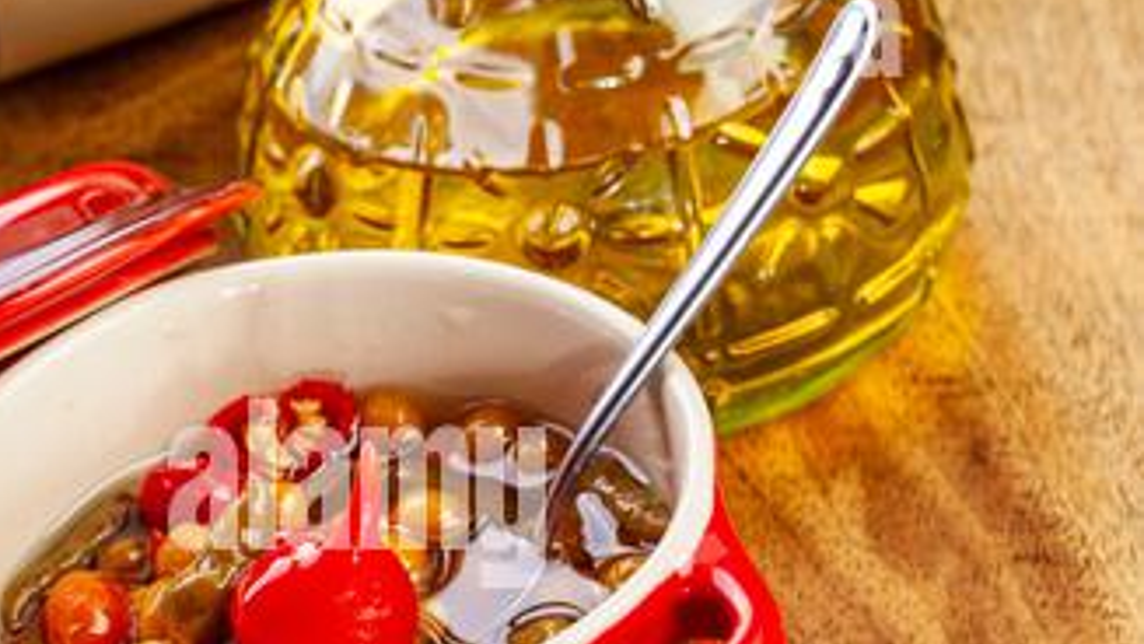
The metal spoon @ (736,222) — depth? about 501 mm
